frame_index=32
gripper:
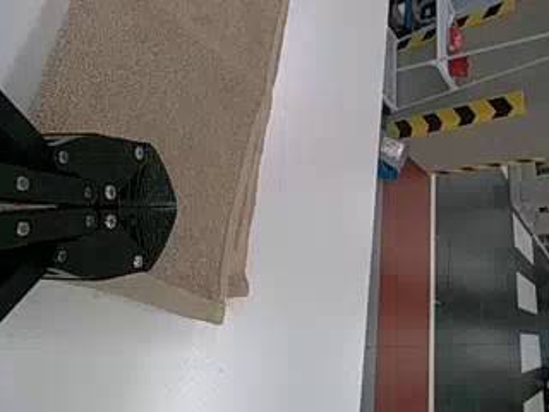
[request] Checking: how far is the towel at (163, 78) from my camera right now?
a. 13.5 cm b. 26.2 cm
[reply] b. 26.2 cm
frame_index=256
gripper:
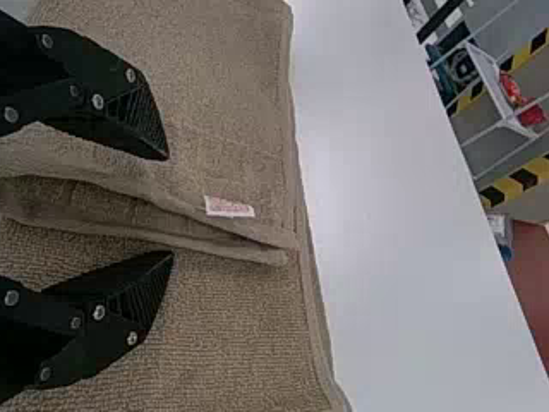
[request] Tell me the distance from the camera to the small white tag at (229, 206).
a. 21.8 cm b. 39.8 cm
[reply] a. 21.8 cm
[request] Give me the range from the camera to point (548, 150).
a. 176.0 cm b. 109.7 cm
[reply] a. 176.0 cm
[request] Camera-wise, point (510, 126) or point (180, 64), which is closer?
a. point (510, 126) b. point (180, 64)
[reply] b. point (180, 64)
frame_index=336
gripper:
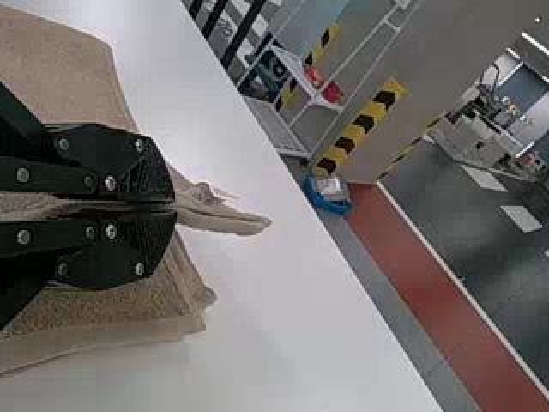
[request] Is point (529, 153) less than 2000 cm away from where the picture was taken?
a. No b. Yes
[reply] b. Yes
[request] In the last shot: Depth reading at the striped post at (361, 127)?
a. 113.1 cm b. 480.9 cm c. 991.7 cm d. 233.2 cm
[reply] d. 233.2 cm
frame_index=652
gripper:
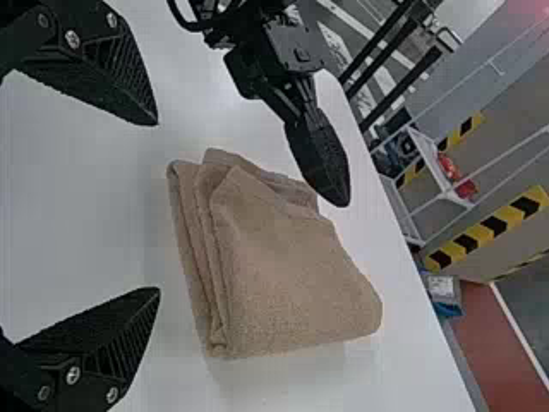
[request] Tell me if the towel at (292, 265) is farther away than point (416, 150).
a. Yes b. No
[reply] b. No
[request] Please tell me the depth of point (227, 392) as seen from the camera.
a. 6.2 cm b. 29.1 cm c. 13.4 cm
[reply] b. 29.1 cm
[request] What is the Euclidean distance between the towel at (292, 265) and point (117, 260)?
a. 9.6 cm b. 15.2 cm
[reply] b. 15.2 cm
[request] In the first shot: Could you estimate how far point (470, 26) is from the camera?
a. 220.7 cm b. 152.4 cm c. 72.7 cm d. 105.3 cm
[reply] a. 220.7 cm
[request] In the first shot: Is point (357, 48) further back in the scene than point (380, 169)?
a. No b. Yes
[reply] a. No
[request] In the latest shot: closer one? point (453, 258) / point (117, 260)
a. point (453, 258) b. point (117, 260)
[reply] b. point (117, 260)
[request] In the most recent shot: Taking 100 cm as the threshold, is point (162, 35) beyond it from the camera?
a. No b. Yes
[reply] a. No
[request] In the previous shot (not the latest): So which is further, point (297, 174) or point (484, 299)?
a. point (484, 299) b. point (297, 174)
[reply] a. point (484, 299)
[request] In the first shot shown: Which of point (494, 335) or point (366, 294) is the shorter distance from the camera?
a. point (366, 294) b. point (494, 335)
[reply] a. point (366, 294)
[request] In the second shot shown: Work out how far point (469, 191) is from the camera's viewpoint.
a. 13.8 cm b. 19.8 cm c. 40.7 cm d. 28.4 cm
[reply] c. 40.7 cm
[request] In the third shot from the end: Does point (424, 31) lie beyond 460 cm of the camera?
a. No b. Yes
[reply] a. No
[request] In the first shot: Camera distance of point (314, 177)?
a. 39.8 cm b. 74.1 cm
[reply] a. 39.8 cm
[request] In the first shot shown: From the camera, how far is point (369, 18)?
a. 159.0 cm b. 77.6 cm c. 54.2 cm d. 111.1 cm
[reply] c. 54.2 cm
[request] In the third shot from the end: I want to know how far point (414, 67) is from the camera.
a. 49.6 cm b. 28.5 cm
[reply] a. 49.6 cm
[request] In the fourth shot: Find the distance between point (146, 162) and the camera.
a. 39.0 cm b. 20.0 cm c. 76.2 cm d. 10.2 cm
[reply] a. 39.0 cm
